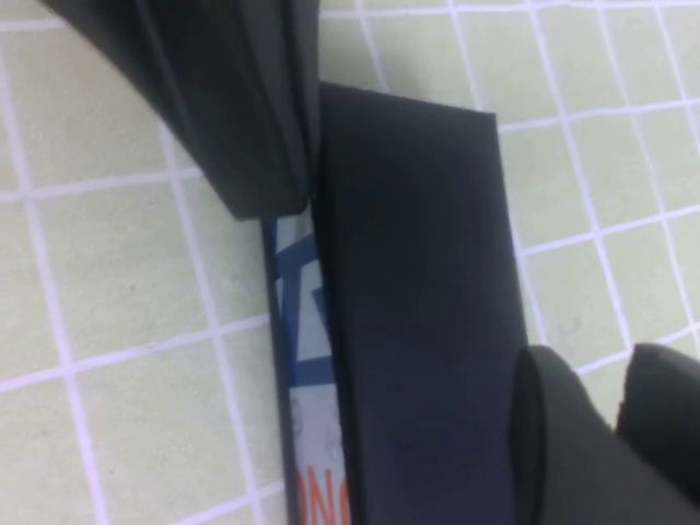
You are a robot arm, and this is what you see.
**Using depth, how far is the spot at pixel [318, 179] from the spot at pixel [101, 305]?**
Looks like 69 millimeters.

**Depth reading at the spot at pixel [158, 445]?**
Somewhere near 181 millimeters.

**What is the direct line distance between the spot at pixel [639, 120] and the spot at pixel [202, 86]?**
Best guess: 222 millimeters.

